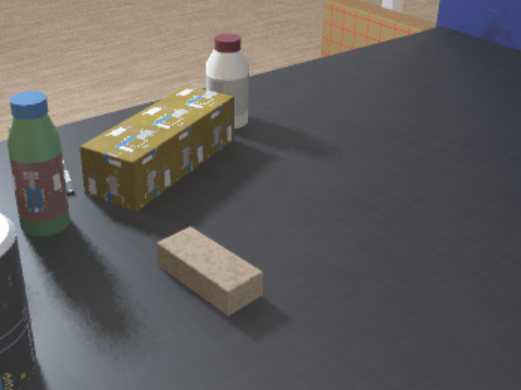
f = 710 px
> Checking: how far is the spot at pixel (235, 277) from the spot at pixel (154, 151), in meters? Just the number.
0.174
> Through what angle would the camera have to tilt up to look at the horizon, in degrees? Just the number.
30
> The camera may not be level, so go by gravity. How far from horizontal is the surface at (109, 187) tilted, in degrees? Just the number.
90
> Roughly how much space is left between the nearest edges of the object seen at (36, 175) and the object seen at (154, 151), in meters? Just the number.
0.035
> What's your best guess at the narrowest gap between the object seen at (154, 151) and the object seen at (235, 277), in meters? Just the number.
0.079
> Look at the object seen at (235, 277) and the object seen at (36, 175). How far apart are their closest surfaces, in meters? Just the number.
0.103
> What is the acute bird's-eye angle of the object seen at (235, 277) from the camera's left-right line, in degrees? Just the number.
45
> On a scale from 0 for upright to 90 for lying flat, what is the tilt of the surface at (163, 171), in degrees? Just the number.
0
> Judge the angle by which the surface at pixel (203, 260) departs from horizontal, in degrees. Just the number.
0
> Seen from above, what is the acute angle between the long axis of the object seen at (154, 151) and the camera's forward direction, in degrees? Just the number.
28
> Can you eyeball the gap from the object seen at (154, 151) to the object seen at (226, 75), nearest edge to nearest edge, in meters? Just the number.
0.017
